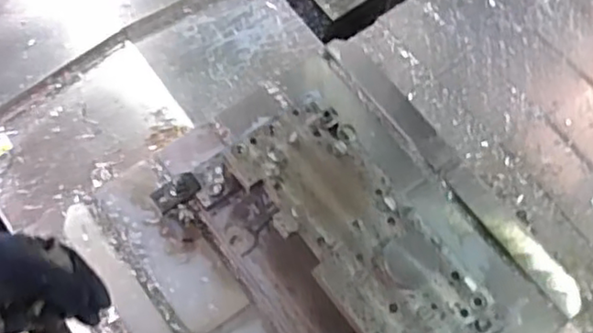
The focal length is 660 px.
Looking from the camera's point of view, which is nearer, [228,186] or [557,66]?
[228,186]

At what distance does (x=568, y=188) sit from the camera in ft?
5.042

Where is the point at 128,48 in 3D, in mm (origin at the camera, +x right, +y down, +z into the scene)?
(-329, -232, 1282)

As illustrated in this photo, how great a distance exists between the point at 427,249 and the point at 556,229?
2.405 feet

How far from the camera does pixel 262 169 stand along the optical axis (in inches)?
36.17

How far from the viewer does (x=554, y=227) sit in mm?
1503

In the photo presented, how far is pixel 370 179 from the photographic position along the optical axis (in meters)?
0.932

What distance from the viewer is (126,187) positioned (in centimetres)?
104.4

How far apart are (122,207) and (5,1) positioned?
0.602m

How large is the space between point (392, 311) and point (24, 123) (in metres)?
0.788

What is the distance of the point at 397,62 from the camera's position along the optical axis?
5.420 feet

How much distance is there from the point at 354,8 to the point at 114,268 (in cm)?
114.2

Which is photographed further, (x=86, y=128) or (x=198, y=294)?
(x=86, y=128)

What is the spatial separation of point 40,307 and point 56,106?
2.684 ft

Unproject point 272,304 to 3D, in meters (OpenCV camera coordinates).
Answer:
(-0.036, 0.205, 0.974)

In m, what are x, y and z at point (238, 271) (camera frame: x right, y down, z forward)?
(-0.089, 0.161, 1.005)

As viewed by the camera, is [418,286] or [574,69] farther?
[574,69]

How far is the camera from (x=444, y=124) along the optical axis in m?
1.585

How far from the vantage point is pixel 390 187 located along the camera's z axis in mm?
930

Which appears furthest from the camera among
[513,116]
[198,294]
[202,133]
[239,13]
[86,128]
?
[513,116]

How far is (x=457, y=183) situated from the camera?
3.615 feet

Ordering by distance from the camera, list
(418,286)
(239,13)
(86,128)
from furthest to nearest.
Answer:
(239,13), (86,128), (418,286)

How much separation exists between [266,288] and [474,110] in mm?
842
